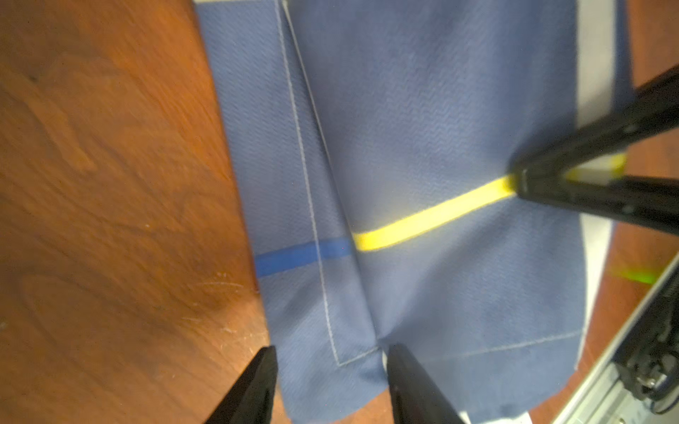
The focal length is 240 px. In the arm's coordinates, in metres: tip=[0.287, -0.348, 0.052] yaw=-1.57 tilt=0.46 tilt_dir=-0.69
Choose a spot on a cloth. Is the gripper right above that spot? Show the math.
Cloth: at (444, 84)
Going straight down, the gripper lands at: (318, 310)
Offset right in the image ≈ 0.033 m
Offset up in the image ≈ 0.093 m
Image right, in the arm's axes = (cos(yaw), sin(yaw)) = (cos(-1.57), sin(-1.57)) = (0.001, -1.000)
Image up, in the arm's axes = (-sin(yaw), cos(yaw)) = (1.000, 0.001)
Move = offset right × image right + offset up × image up = 0.033 × (0.001, -1.000) + 0.093 × (1.000, 0.001) = (0.093, -0.033) m
New position = tip + move = (0.287, -0.348) + (0.093, -0.033) = (0.380, -0.381) m
Distance to move = √(0.093² + (-0.033)²) = 0.099 m
Lined up (within 0.02 m)? 0.099 ≥ 0.02, so no
